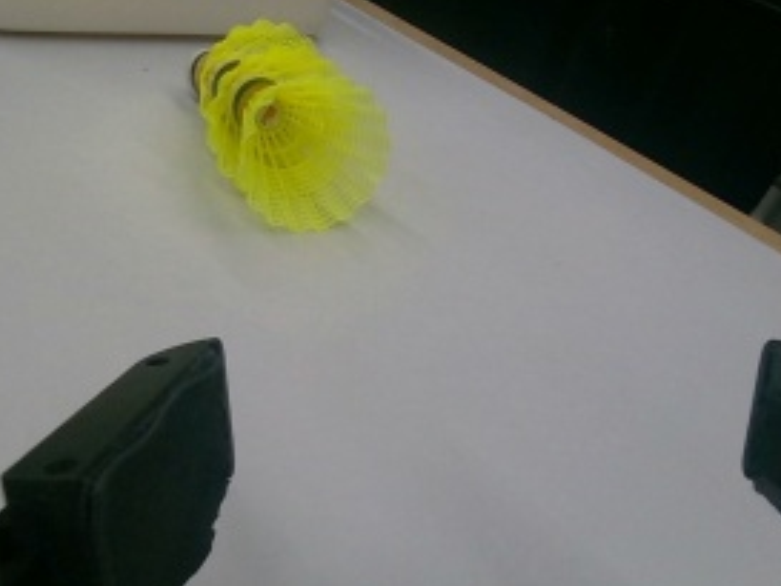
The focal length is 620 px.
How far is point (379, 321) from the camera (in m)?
0.233
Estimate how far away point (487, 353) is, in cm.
23.7
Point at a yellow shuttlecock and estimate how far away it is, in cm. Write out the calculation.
Pixel: (298, 127)
Edge pixels: (211, 49), (363, 201)
Apparent span = √((363 - 211)² + (201 - 49)²) = 215 px
Actual span ≈ 9.6 cm
Distance from the camera = focal length · actual span / apparent span = 620 · 9.6 / 215 = 27.7 cm
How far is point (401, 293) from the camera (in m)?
0.251
